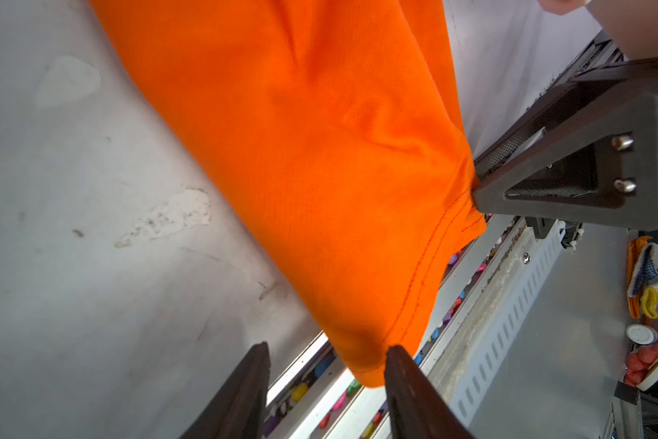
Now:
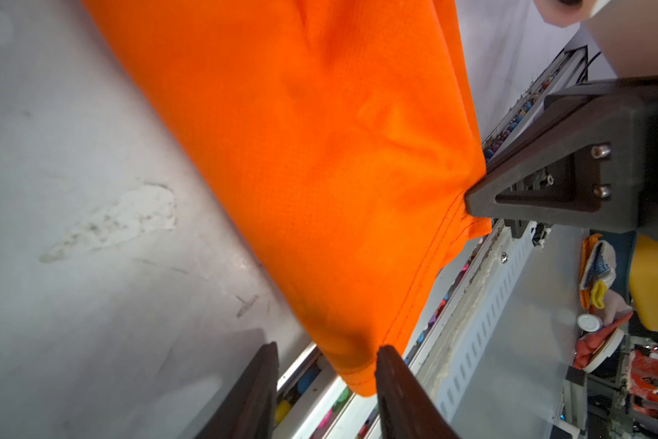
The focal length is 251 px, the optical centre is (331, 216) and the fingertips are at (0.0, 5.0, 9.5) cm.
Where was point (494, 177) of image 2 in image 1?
[501, 173]
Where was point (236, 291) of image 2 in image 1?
[258, 277]
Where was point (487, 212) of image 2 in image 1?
[496, 209]
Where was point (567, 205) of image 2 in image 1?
[585, 201]
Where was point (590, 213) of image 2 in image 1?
[613, 209]
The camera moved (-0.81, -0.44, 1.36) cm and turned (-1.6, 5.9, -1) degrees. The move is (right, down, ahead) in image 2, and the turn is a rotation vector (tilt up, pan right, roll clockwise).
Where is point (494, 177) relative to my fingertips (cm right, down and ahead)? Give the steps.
In image 1: (501, 173)
Lens distortion: small
Without the rotation = (501, 173) rotated by (1.6, -5.9, 1) degrees = (467, 171)
Shift in x = 467 − 494 = -27 px
Pixels from centre = 467 − 331 = 136 px
Depth = (focal length × move right − pixels from centre × move ahead) ÷ shift = (251 × (-0.81) − 136 × 1.36) ÷ (-27) = (-203.31 − 184.96) ÷ (-27) = -388.27 ÷ (-27) = 14.4 cm
Right of the camera = (x − centre x) × depth ÷ focal length = (494 − 331) × 14.4 ÷ 251 = 9.4 cm
Down from the camera = (y − centre y) × depth ÷ focal length = (177 − 216) × 14.4 ÷ 251 = -2.2 cm
Offset = (right, down, depth) − fingertips = (9.4, -2.2, 14.4) − (0.0, 5.0, 9.5) = (9.4, -7.2, 4.9) cm
Between the fingers? no
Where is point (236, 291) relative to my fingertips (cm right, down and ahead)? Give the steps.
In image 1: (258, 277)
Lens distortion: small
Without the rotation = (258, 277) rotated by (1.6, -5.9, 1) degrees = (229, 270)
Shift in y = 270 − 291 = -21 px
Pixels from centre = 270 − 216 = 54 px
Depth = (focal length × move down − pixels from centre × move ahead) ÷ shift = (251 × (-0.44) − 54 × 1.36) ÷ (-21) = (-110.44 − 73.44) ÷ (-21) = -183.88 ÷ (-21) = 8.8 cm
Right of the camera ≈ -3.3 cm
Down from the camera ≈ 2.4 cm
Offset = (right, down, depth) − fingertips = (-3.3, 2.4, 8.8) − (0.0, 5.0, 9.5) = (-3.3, -2.6, -0.7) cm
Between the fingers? no
